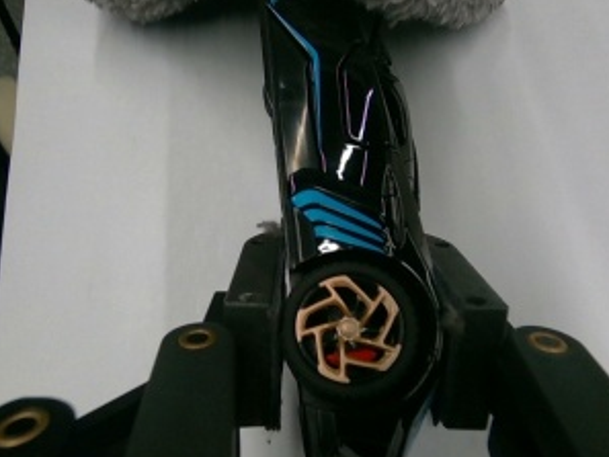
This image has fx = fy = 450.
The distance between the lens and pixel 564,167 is 15 centimetres.
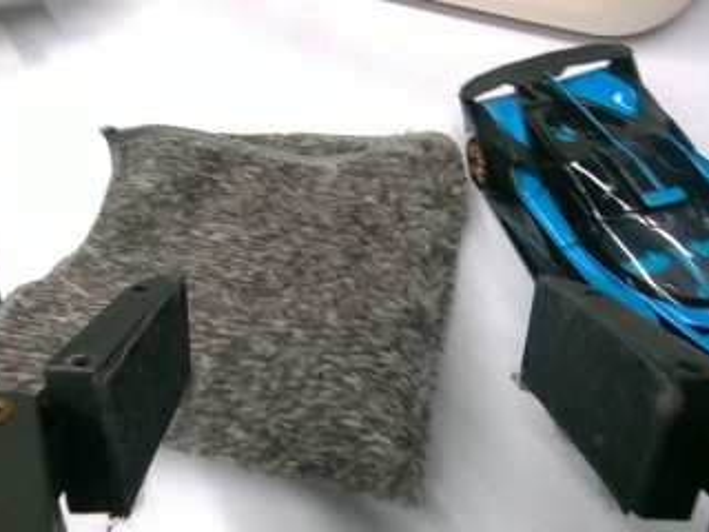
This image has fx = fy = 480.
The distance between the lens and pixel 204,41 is 32 centimetres.
